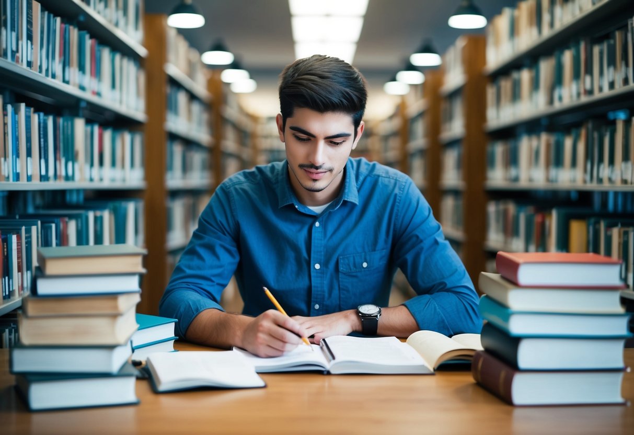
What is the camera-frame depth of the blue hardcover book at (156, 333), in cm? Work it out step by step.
Edge pixels: (131, 337), (175, 337)
True span parallel to the image plane ≈ 9.0 cm
Apparent span = 175 − 131 = 44 px
Focal length ≈ 600 px
Distance = focal length × true span / apparent span = 600 × 9.0 / 44 = 122.7 cm
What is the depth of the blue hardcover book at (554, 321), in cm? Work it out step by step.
Edge pixels: (480, 312), (628, 332)
True span parallel to the image plane ≈ 24.4 cm
Apparent span = √((628 − 480)² + (332 − 312)²) = 149 px
Distance = focal length × true span / apparent span = 600 × 24.4 / 149 = 98.3 cm
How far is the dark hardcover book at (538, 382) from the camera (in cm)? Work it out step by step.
Edge pixels: (472, 377), (623, 398)
True span parallel to the image plane ≈ 24.9 cm
Apparent span = √((623 − 472)² + (398 − 377)²) = 152 px
Distance = focal length × true span / apparent span = 600 × 24.9 / 152 = 98.3 cm
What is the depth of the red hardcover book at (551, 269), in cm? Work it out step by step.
Edge pixels: (496, 269), (620, 270)
True span parallel to the image plane ≈ 20.3 cm
Apparent span = √((620 − 496)² + (270 − 269)²) = 124 px
Distance = focal length × true span / apparent span = 600 × 20.3 / 124 = 98.2 cm
